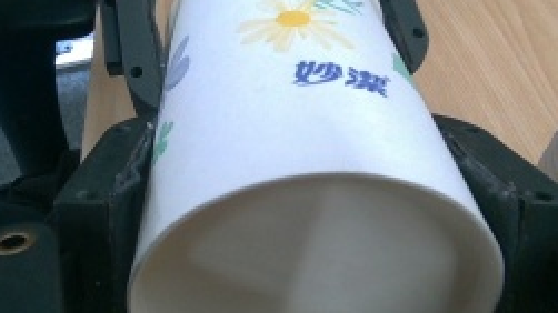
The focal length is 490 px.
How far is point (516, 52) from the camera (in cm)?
33.8
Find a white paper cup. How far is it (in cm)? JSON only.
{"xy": [316, 274], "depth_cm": 7.4}
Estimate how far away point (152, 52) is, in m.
0.123
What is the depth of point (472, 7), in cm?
37.4
